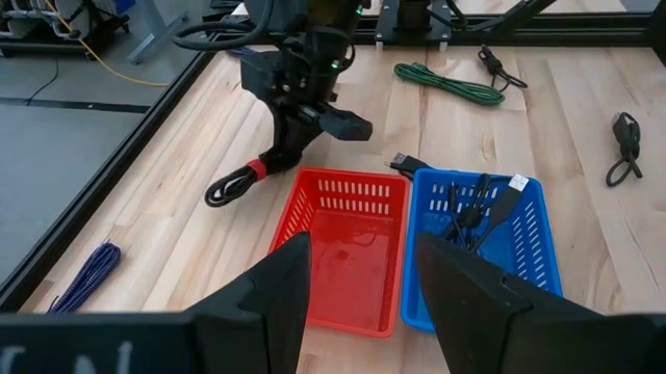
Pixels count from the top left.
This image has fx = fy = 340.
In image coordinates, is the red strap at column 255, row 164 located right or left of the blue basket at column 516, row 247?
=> left
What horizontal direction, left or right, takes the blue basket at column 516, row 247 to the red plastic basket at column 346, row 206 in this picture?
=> left
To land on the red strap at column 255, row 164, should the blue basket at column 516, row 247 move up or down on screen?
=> up
